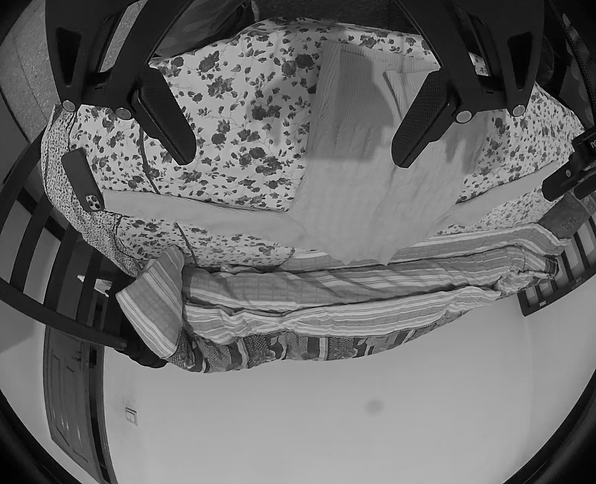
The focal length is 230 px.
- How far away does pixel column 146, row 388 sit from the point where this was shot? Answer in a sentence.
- The z-distance from the camera to pixel column 146, row 388 is 766mm.
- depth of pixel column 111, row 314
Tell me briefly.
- The camera is separated from pixel column 111, row 314 by 504mm.
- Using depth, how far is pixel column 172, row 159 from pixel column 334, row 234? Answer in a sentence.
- The segment joining pixel column 172, row 159 and pixel column 334, row 234 has a length of 367mm.
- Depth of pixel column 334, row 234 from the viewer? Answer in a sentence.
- The range from the camera to pixel column 334, row 234 is 513mm.
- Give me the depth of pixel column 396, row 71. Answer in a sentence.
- Looking through the camera, pixel column 396, row 71 is about 231mm away.
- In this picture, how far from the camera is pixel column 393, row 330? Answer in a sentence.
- Relative to the camera, pixel column 393, row 330 sits at a depth of 626mm.
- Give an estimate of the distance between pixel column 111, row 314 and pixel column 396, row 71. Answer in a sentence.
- Measured in 3D, the distance from pixel column 111, row 314 to pixel column 396, row 71 is 887mm.
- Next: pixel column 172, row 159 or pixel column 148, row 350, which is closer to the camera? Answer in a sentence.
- Comparing pixel column 172, row 159 with pixel column 148, row 350, the nearer to the camera is pixel column 172, row 159.
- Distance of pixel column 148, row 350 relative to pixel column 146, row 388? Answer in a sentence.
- Between pixel column 146, row 388 and pixel column 148, row 350, the distance is 519mm.
